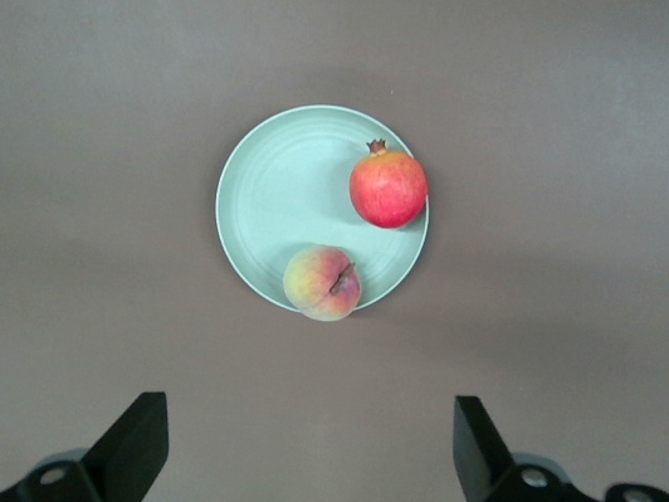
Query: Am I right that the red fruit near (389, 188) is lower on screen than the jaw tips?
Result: no
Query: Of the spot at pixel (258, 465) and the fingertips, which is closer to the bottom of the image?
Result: the spot at pixel (258, 465)
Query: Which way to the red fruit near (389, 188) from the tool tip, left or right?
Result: right
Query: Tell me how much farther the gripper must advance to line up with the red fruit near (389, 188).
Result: ~30.1 centimeters
